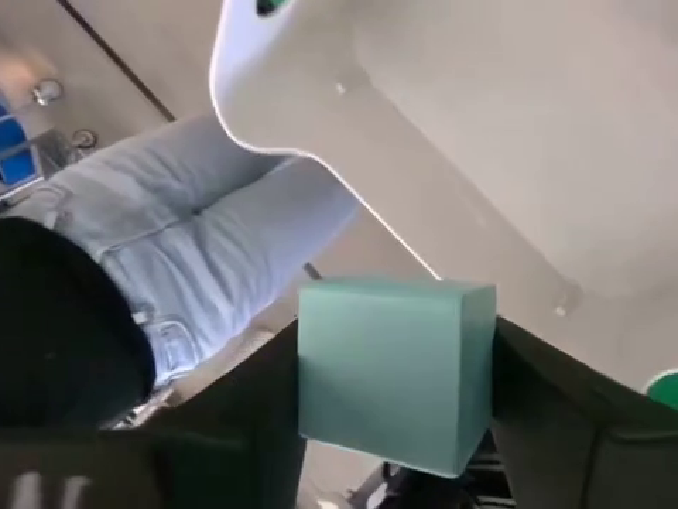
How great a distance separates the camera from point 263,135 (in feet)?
0.609

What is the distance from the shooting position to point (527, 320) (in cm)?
20.2

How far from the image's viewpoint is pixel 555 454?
68 mm

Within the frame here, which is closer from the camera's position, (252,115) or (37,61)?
(252,115)

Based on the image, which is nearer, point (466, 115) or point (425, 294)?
point (425, 294)

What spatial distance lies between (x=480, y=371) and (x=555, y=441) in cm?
1.9

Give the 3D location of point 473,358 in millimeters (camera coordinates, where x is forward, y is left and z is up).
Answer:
(81, -24, -19)

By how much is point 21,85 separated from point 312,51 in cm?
329.0

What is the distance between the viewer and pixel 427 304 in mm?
78

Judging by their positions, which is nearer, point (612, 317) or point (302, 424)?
point (302, 424)

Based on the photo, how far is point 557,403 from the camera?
0.067m

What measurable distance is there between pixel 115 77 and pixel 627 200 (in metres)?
2.261

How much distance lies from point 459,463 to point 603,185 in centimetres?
15.9

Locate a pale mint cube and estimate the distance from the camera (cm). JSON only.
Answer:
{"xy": [391, 371], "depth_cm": 8.0}

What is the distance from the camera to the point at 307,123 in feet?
0.639

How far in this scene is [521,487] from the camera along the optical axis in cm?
7.8

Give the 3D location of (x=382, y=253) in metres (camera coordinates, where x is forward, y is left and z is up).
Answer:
(1.541, -0.146, 0.003)

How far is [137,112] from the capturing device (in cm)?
208.2
